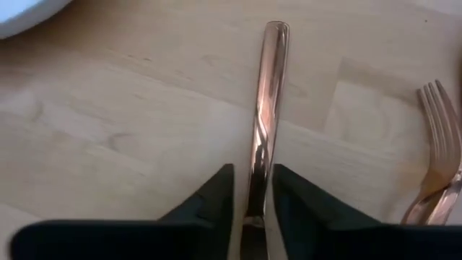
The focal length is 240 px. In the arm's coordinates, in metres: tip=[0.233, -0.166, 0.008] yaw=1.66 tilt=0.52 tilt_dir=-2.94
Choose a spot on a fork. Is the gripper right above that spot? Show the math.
Fork: at (434, 202)
Spot straight below the gripper: (254, 170)
Gap right in the image ≈ 0.092 m
Gap up in the image ≈ -0.016 m
Image right, in the arm's axes = (cos(yaw), sin(yaw)) = (cos(1.66), sin(1.66)) = (-0.089, 0.996)
Image up, in the arm's axes = (-sin(yaw), cos(yaw)) = (-0.996, -0.089)
Move = gap right × image right + gap up × image up = 0.092 × (-0.089, 0.996) + (-0.016) × (-0.996, -0.089) = (0.008, 0.093) m
Goal = tip + move = (0.233, -0.166) + (0.008, 0.093) = (0.241, -0.073) m
Distance to move = √(0.008² + 0.093²) = 0.093 m
Lined up (within 0.02 m)? 0.093 ≥ 0.02, so no
